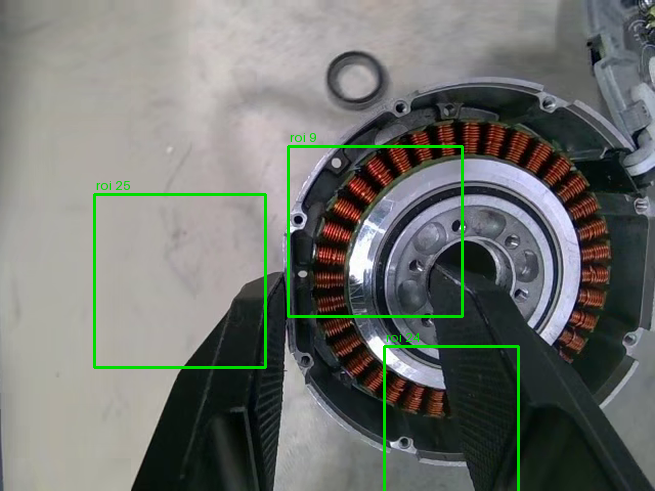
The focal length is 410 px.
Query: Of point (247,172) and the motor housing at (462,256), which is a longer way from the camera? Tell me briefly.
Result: Farther: point (247,172)
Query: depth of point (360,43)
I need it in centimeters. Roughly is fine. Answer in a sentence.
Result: It's about 14 centimetres away.
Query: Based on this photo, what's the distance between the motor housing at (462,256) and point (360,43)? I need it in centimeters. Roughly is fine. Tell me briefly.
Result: Roughly 9 centimetres in a straight line.
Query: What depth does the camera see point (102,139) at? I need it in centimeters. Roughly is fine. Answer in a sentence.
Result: That's 14 centimetres.
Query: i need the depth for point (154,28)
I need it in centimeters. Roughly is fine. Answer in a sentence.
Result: Point (154,28) sits about 15 centimetres away.
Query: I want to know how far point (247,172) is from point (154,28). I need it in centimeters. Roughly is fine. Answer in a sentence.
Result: It comes to 6 centimetres.
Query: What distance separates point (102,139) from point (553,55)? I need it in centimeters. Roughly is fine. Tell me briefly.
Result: 16 centimetres
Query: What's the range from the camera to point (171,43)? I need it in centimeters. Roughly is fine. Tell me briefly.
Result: Somewhere near 14 centimetres.
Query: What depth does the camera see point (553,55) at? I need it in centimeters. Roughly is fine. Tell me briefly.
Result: 13 centimetres.
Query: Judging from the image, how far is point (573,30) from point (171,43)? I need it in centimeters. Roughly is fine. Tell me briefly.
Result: ~14 centimetres
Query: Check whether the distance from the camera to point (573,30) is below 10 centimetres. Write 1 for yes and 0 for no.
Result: 0
